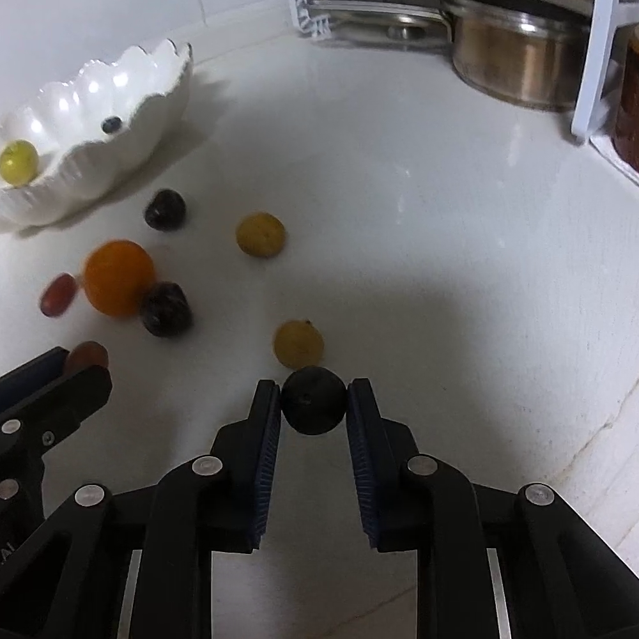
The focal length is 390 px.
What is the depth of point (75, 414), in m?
0.109
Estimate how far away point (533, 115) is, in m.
0.295
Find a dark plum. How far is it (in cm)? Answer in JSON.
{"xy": [314, 400], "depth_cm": 11.4}
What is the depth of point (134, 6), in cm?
37.5
